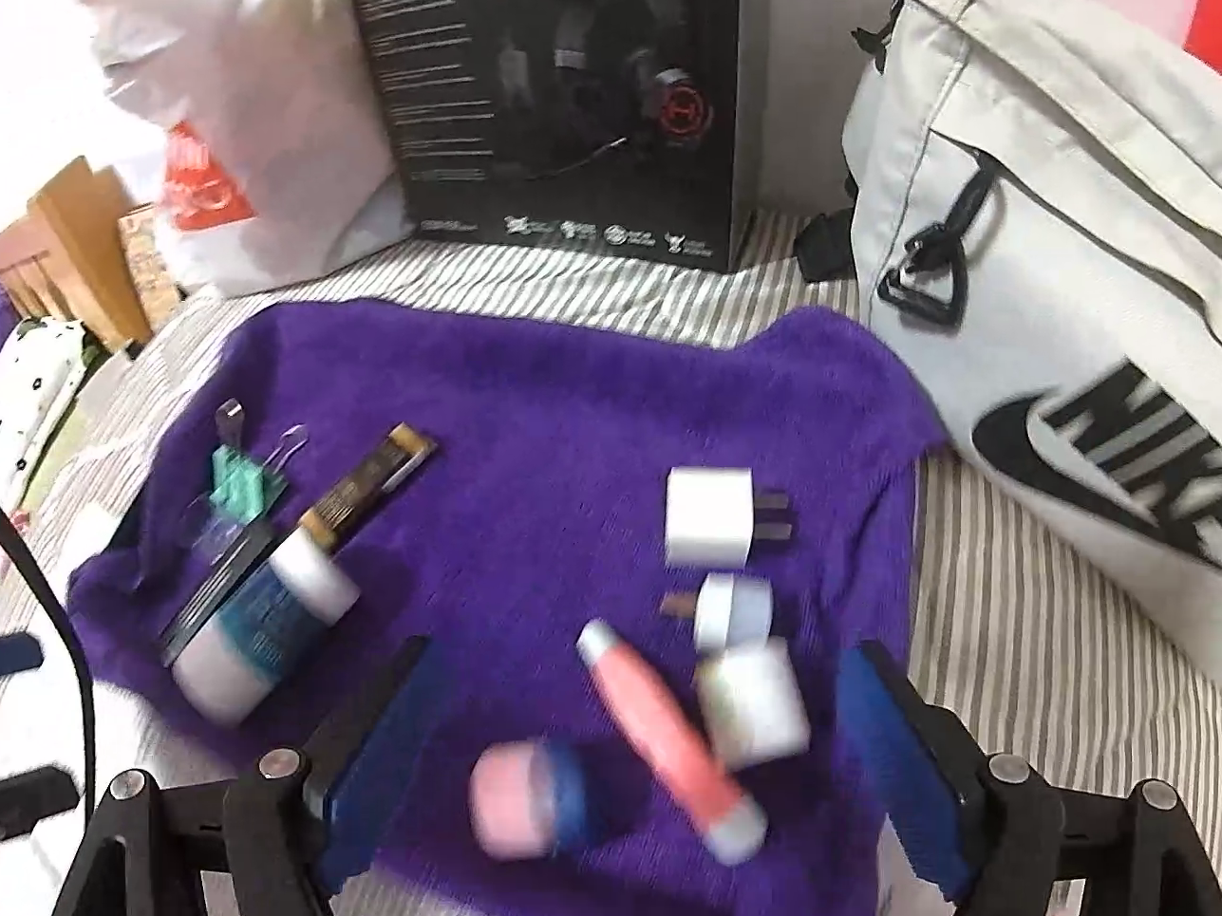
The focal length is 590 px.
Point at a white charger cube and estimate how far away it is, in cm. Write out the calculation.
Pixel: (710, 524)
Opposite edges: (666, 517), (754, 519)
Span in the image = √((754 - 666)² + (519 - 517)²) = 88 px
Physical span ≈ 2.9 cm
Depth = focal length × physical span / span in the image = 590 × 2.9 / 88 = 19.4 cm
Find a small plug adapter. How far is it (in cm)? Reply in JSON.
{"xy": [734, 614], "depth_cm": 17.6}
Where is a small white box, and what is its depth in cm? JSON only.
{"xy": [753, 700], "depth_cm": 15.6}
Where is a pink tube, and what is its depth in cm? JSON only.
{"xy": [672, 738], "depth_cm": 16.5}
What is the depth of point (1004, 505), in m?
0.222
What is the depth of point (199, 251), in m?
0.286
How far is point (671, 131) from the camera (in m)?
0.245
